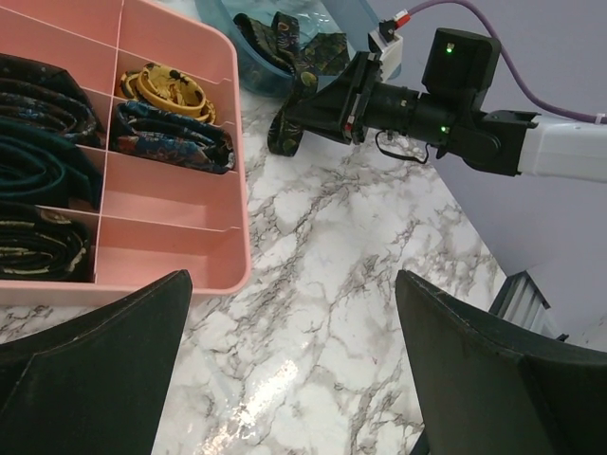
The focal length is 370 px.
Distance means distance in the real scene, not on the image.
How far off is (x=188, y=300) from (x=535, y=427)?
0.405 feet

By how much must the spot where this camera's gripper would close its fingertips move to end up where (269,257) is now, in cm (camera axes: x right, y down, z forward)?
(-3.7, 1.1, 29.3)

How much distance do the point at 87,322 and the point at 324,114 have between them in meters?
0.419

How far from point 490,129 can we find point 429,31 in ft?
1.356

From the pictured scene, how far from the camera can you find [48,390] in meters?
0.069

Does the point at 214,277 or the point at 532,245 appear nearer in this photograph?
the point at 214,277

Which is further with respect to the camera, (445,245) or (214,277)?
(445,245)

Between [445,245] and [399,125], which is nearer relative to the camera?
[399,125]

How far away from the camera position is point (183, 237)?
33.9 cm

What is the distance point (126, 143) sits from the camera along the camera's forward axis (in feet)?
0.959

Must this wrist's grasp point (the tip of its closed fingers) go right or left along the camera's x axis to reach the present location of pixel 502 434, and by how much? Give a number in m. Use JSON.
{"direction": "right", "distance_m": 0.044}

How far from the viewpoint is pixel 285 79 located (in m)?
0.484

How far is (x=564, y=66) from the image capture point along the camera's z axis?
0.598m

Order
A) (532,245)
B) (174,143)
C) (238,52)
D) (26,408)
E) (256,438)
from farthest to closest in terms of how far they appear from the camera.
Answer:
(532,245), (238,52), (256,438), (174,143), (26,408)

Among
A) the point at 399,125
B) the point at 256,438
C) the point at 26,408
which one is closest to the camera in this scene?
the point at 26,408

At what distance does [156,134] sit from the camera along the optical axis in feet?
1.190

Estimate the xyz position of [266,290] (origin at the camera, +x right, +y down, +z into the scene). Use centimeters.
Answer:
(-4.5, 6.6, 42.1)

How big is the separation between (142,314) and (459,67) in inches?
15.71

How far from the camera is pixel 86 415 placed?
8.1cm

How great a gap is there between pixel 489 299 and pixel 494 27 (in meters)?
0.478

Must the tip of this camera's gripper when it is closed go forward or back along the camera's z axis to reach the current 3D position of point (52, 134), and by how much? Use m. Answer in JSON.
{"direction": "forward", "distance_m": 0.121}

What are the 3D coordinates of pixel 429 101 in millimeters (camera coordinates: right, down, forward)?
(139, -147, 417)

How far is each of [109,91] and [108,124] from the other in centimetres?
5.8

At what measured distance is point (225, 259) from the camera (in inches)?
13.98

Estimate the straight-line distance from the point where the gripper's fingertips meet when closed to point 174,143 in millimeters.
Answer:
204

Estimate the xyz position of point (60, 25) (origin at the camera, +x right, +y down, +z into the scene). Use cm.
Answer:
(-23.5, -19.8, 35.2)

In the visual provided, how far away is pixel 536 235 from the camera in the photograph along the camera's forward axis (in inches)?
28.86
